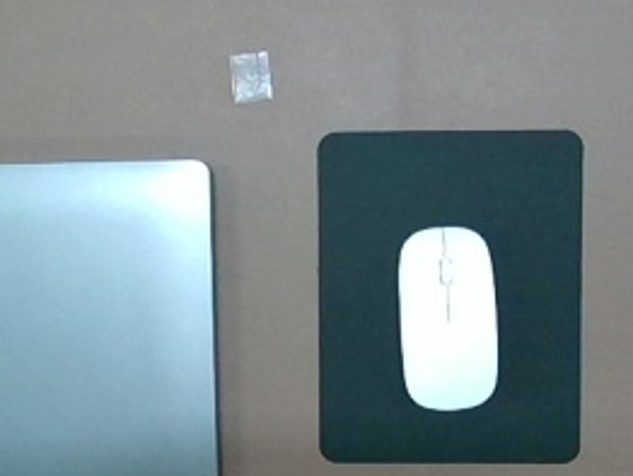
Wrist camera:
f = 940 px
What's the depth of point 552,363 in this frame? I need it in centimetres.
57.8 cm
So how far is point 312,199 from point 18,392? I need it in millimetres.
223 mm
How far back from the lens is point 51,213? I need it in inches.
23.1 in
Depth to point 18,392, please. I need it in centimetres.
59.0 cm
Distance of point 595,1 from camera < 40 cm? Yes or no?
No
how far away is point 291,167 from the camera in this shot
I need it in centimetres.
58.8 cm
